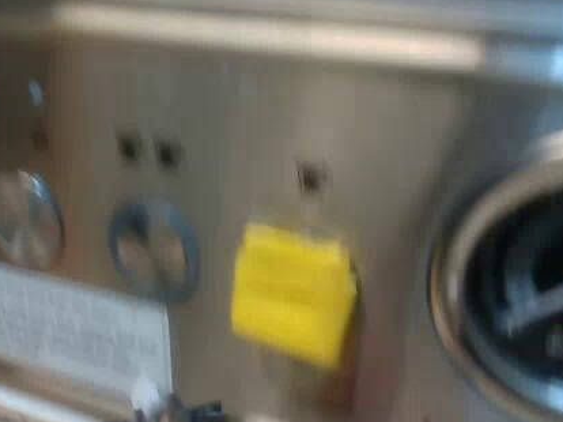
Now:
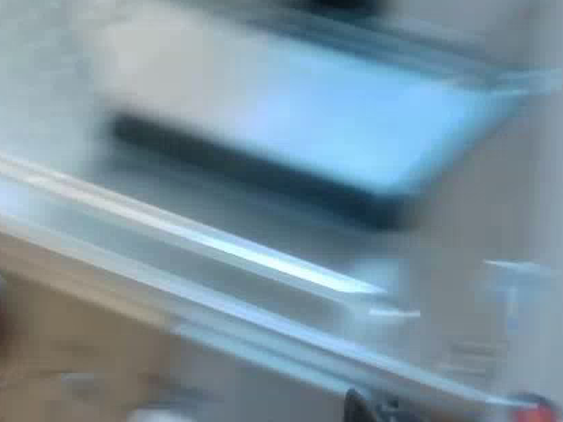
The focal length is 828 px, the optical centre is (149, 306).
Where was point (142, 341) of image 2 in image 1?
out of view
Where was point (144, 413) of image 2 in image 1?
out of view
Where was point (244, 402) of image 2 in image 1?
out of view
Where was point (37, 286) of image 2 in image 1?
out of view
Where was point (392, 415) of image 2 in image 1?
on the gripper
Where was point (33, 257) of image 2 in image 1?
out of view
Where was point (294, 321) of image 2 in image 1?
out of view
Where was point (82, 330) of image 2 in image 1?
out of view
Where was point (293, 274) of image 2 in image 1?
out of view
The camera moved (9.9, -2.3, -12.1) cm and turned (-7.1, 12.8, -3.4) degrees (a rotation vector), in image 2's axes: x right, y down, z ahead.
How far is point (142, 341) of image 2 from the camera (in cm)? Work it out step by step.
Match in image 1: out of view, so can't triangulate
Estimated depth ≈ 22.6 cm
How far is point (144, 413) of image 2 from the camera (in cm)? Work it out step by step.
Match in image 1: out of view, so can't triangulate
Estimated depth ≈ 23.7 cm
